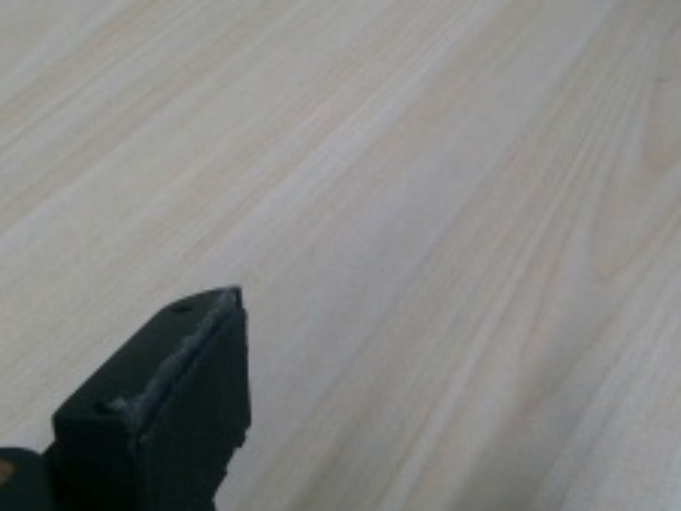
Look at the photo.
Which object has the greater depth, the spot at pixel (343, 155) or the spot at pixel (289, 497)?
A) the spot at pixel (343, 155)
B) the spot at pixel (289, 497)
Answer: A)
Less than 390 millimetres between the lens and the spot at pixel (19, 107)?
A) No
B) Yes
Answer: B)
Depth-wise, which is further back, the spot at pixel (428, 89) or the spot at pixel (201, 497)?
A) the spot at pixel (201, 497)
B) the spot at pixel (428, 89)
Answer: B)
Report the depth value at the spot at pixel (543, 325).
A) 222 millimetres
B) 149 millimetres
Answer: B)
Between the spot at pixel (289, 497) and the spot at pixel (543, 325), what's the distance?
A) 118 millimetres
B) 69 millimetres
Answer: B)
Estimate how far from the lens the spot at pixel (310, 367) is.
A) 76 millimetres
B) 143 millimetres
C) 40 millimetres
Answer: B)
